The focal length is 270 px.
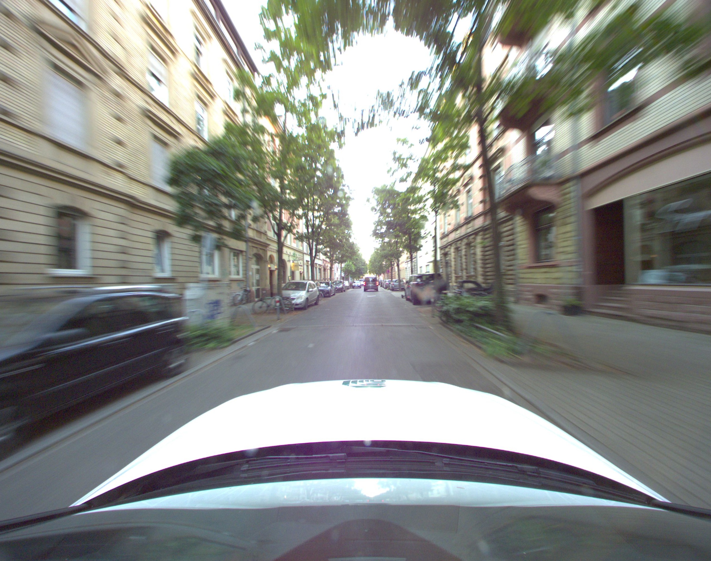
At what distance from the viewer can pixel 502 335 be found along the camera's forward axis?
5279 millimetres

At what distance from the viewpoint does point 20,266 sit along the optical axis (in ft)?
20.1

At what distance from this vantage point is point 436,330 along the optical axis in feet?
27.0

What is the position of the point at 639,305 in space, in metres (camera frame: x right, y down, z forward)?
(7.05, 0.66, 6.72)

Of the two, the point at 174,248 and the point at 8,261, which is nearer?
the point at 8,261

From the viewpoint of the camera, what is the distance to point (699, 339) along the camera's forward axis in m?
5.06

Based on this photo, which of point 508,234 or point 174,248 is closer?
point 174,248

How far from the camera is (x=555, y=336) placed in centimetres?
623

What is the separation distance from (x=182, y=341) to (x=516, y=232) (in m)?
13.2

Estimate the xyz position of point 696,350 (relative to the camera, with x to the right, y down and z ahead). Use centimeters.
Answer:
(577, 121, 456)

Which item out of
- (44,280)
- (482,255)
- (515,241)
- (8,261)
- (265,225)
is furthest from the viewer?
(265,225)

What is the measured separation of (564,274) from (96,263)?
1481cm

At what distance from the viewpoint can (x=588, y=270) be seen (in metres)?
8.41

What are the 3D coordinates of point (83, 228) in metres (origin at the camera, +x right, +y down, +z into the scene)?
(-8.06, -1.45, 7.73)

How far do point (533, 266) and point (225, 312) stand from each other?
12038 mm

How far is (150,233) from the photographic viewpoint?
9937mm

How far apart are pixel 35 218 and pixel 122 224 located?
226cm

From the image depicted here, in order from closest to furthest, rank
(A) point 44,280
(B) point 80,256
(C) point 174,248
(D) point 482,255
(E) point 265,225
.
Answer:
(A) point 44,280, (B) point 80,256, (C) point 174,248, (D) point 482,255, (E) point 265,225

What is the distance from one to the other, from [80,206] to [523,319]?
1353 cm

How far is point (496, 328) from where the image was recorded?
655 centimetres

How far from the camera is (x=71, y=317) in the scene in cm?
308

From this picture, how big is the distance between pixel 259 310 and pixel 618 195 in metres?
15.0

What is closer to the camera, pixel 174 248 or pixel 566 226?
pixel 566 226
